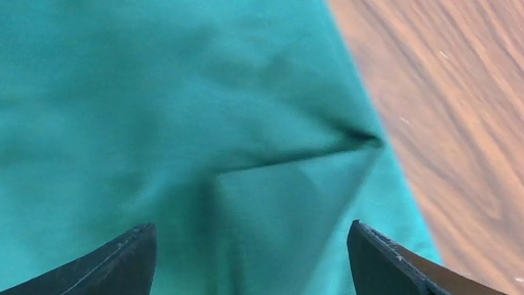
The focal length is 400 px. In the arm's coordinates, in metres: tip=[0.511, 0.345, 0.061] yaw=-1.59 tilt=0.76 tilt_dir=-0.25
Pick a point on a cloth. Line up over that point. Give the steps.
Cloth: pixel (118, 80)
Going straight down, the gripper lands at: (235, 211)
Gap right in the picture ≈ -0.048 m
Gap up in the picture ≈ 0.058 m
Picture right, in the arm's axes = (cos(yaw), sin(yaw)) = (cos(-1.59), sin(-1.59)) = (-0.019, -1.000)
Picture up, in the arm's axes = (-sin(yaw), cos(yaw)) = (1.000, -0.019)
Move = gap right · picture right + gap up · picture up = -0.048 · (-0.019, -1.000) + 0.058 · (1.000, -0.019) = (0.059, 0.047) m
Target = tip + move = (0.511, 0.345) + (0.059, 0.047) = (0.570, 0.392) m
Length of the move = √(0.059² + 0.047²) = 0.075 m
Lined up before moving (within 0.02 m)? 0.075 ≥ 0.02, so no
